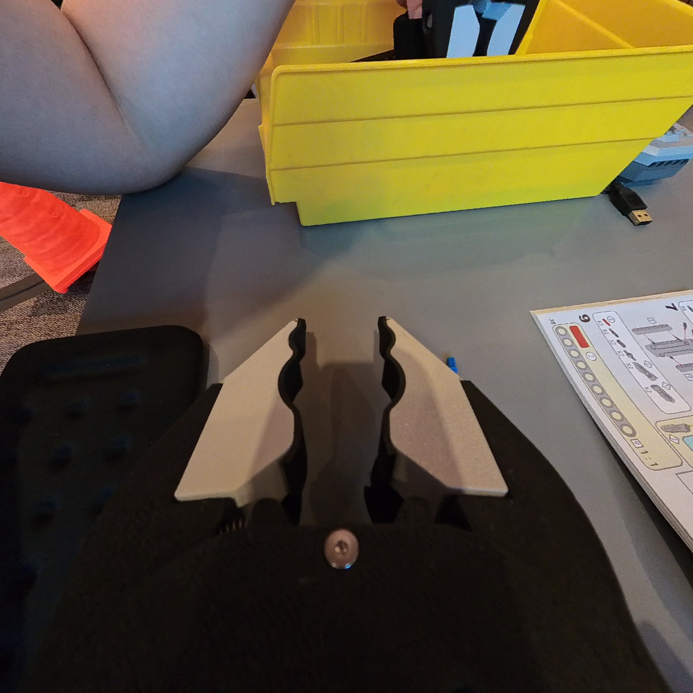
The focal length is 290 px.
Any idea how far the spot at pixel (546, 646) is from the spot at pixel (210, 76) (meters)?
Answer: Somewhere around 0.287 m.
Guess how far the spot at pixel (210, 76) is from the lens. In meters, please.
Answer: It's roughly 0.189 m from the lens.
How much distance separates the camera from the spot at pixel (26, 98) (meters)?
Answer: Estimated at 0.159 m.
